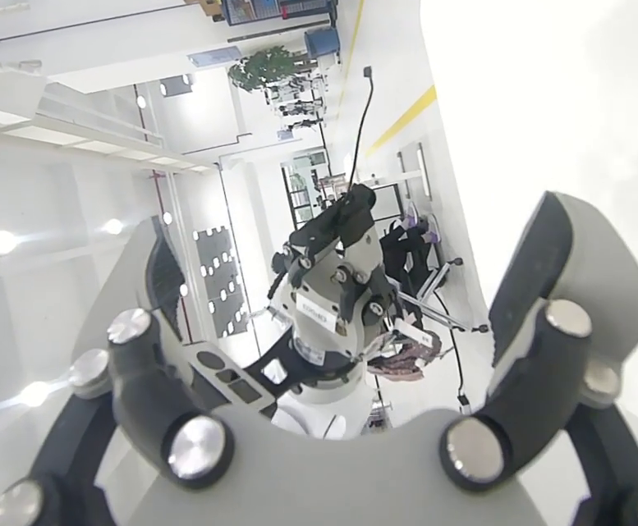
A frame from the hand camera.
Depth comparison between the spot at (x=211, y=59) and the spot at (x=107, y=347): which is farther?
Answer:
spot at (x=211, y=59)
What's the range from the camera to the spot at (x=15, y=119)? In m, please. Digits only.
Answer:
4.49
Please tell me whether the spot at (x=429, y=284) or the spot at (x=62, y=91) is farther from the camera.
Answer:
spot at (x=62, y=91)
